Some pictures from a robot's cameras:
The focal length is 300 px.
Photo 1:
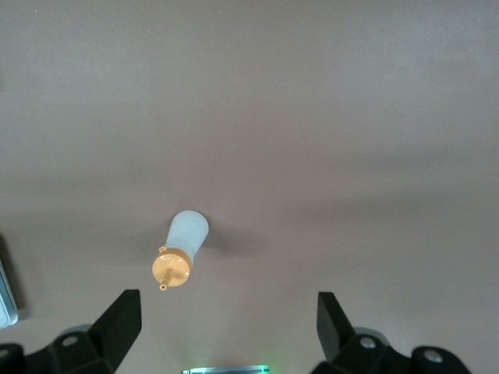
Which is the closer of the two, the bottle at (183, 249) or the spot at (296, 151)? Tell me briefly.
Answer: It looks like the bottle at (183, 249) is nearer.
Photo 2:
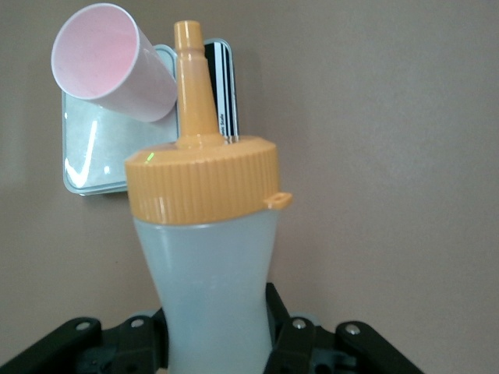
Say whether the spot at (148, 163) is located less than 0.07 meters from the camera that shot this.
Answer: no
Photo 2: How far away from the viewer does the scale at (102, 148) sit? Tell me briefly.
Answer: 0.320 meters or so.
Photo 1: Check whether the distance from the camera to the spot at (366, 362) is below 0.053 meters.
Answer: no
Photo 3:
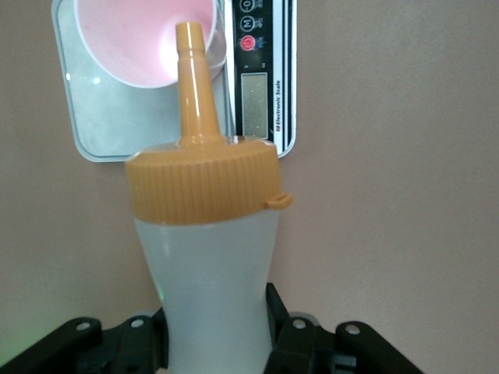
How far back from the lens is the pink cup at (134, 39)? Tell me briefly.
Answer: Its depth is about 0.200 meters.
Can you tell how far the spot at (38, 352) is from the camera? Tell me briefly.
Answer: Maybe 0.096 meters.
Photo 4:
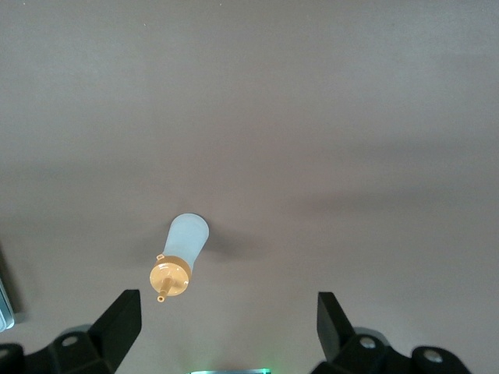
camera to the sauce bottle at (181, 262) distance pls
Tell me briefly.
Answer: It's 0.416 meters away.
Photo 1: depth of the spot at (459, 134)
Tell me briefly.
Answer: 0.538 meters.
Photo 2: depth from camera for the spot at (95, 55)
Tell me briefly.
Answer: It's roughly 0.254 meters from the lens.
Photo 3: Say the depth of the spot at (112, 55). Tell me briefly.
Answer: Estimated at 0.177 meters.
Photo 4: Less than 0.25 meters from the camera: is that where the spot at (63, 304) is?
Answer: no
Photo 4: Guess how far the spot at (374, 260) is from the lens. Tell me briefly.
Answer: Maybe 0.583 meters.
